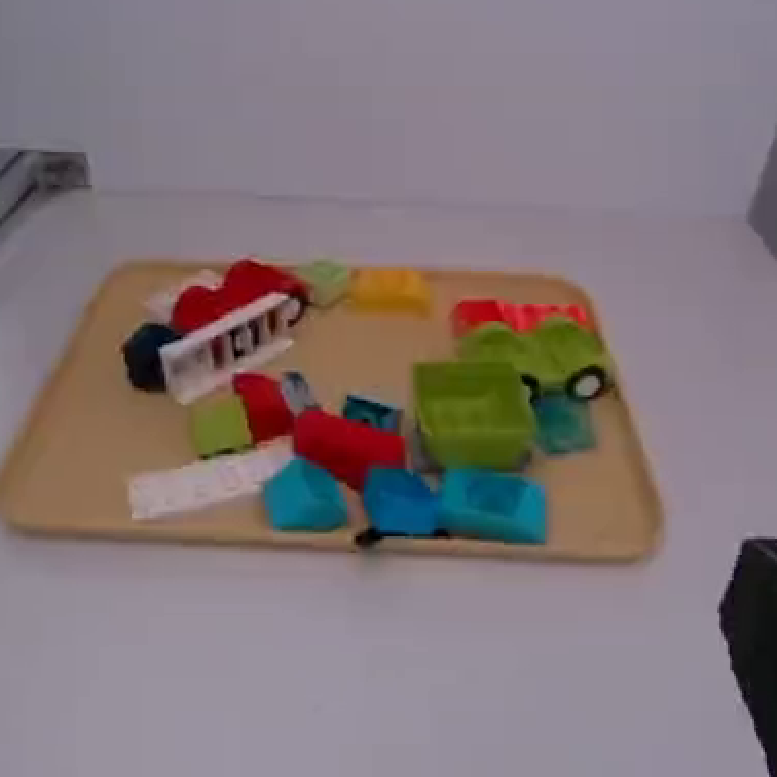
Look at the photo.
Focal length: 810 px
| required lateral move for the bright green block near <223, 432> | Left. |
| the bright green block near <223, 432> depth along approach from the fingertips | 33 cm. |
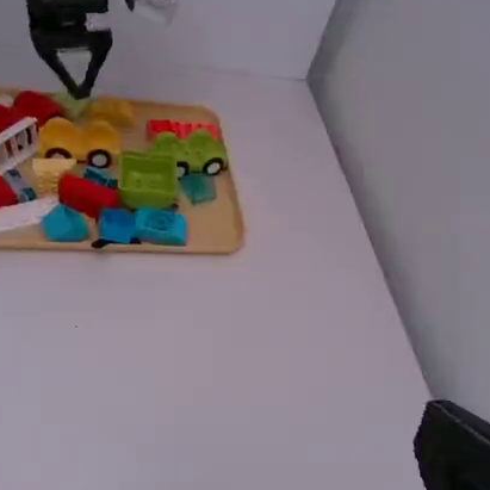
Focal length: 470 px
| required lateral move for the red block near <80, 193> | Left. |
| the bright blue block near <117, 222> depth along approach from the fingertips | 38 cm. |
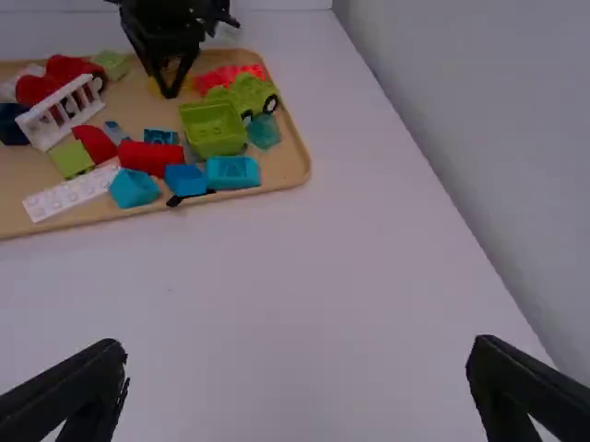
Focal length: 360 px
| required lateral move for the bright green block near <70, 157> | Left. |
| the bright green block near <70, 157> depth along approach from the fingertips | 29 cm. |
